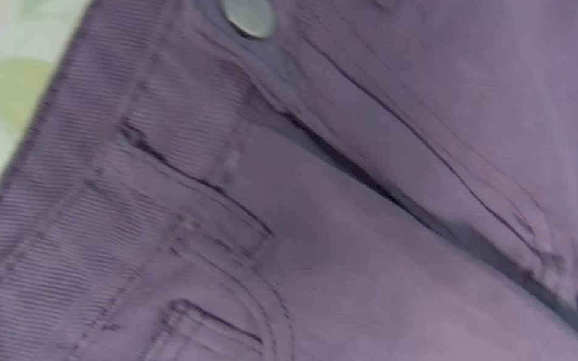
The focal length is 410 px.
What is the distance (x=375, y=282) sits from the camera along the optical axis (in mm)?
153

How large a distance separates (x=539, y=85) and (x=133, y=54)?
0.497 feet

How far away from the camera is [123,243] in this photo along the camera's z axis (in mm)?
146

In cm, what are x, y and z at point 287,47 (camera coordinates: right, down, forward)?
(0.1, -4.2, 14.8)

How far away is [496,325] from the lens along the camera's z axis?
0.151 meters

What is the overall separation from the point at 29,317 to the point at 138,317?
0.031 metres

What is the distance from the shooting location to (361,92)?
15.1 cm

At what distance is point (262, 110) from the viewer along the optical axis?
14.8cm

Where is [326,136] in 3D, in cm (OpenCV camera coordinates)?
(1.5, -1.4, 14.9)

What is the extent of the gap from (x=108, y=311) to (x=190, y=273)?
0.027 meters

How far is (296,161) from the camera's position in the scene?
0.150 metres

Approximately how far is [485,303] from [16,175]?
0.548 ft

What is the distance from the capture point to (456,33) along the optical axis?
0.154 meters

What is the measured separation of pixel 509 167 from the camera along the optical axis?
0.516 feet

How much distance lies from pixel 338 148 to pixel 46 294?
0.103m

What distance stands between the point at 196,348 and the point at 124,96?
0.082 metres

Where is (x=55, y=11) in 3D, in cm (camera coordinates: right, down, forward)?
(-6.8, -4.7, 14.5)

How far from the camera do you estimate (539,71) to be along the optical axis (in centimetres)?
15.7
